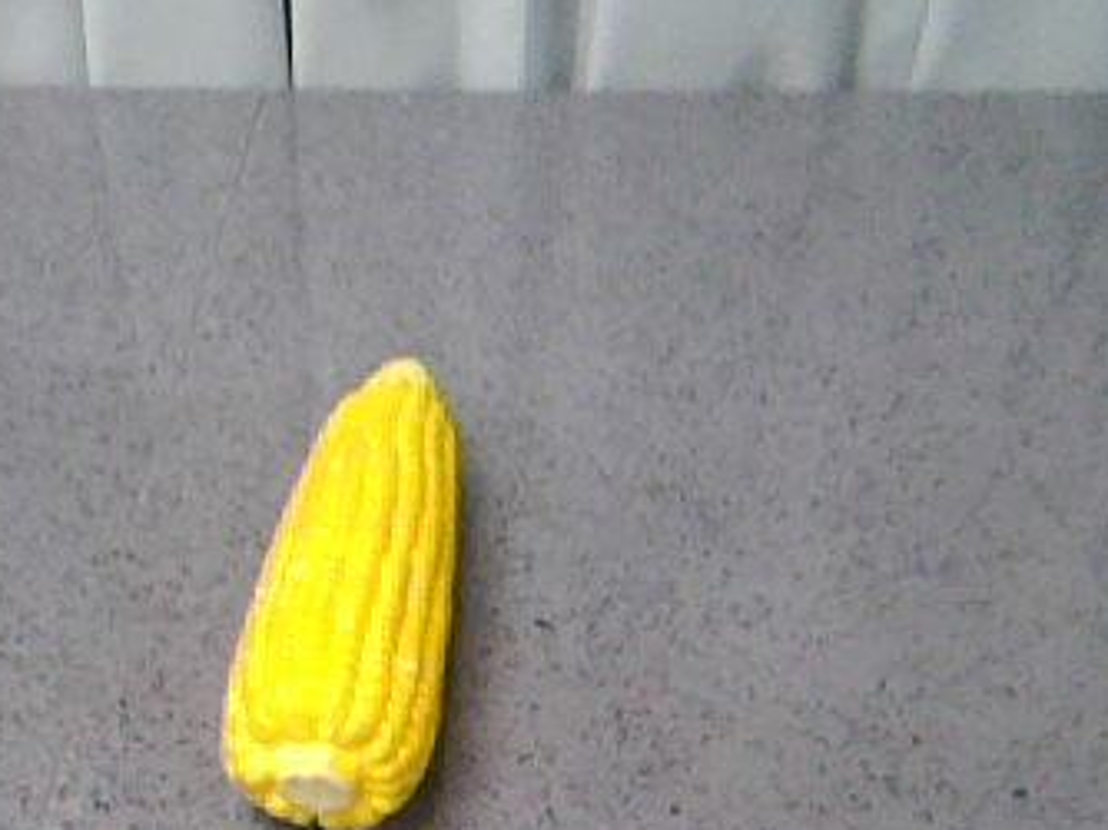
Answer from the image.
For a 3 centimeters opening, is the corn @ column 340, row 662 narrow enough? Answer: No.
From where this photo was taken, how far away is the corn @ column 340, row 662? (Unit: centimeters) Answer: It's 37.8 centimeters away.
